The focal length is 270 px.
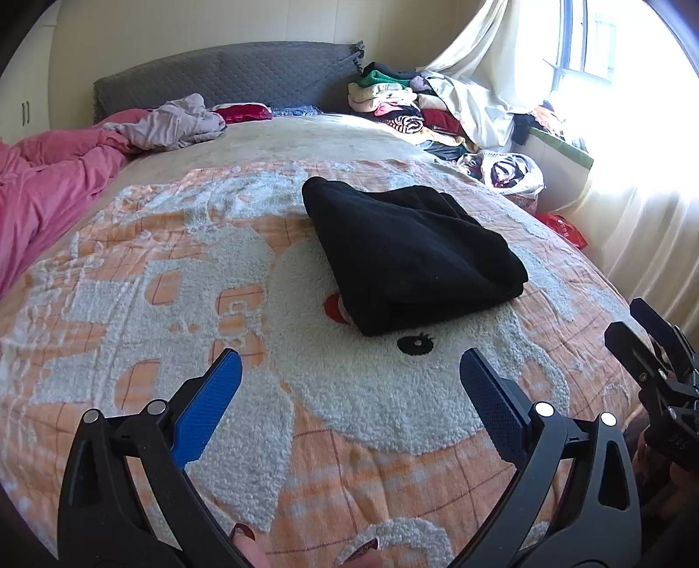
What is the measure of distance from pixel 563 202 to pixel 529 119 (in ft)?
2.183

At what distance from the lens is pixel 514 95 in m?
1.339

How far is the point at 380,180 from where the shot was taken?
0.538 m

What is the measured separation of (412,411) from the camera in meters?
0.171

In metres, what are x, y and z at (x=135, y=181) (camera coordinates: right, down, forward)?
(-0.605, -0.274, 0.549)

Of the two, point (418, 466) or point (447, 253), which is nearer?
point (418, 466)

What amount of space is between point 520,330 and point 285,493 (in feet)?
0.842

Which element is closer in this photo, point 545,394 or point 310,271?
point 545,394

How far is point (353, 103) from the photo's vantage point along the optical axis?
167.8cm

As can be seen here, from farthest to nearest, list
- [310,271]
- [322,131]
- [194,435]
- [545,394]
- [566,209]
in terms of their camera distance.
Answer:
[566,209] > [322,131] > [310,271] > [545,394] > [194,435]

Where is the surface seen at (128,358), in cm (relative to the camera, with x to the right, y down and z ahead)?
(-19.6, 7.1, 17.2)

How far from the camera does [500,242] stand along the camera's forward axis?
25.1cm

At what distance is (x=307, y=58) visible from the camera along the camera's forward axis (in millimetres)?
1480

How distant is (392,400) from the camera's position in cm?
17.7

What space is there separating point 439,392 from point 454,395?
0.013m

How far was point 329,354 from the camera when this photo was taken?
0.679 feet

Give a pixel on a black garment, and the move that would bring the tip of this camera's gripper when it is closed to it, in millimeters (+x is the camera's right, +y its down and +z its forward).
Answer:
(411,254), offset (52, -55, 90)

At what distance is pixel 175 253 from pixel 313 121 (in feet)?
4.284
